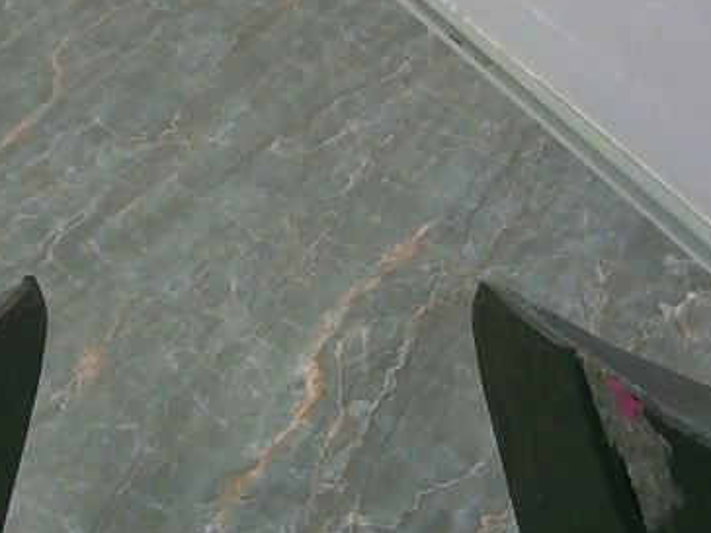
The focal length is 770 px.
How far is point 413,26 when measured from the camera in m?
0.468

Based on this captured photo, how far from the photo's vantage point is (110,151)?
1.452ft

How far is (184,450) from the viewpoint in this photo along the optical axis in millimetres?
346

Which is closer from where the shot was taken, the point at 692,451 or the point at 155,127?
the point at 692,451

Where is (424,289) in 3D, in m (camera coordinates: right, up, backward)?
(0.032, -0.011, -0.375)

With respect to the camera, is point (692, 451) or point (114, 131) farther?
point (114, 131)

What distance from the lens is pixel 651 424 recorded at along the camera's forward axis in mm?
89

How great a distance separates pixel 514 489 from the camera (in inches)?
5.30

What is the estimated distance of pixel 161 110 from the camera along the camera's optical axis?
0.455 metres

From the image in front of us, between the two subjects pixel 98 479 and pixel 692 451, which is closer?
pixel 692 451

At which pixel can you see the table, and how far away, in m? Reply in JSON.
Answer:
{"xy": [292, 120], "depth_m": 0.439}

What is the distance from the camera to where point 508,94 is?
43.3cm

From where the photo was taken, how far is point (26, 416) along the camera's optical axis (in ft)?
0.448

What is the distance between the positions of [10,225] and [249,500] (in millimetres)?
215

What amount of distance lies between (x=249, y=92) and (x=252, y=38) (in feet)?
0.157

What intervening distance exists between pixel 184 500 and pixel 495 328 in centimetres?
23.5

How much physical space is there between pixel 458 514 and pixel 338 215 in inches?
6.17

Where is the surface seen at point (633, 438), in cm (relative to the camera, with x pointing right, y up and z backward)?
(3.1, -1.9, -9.3)
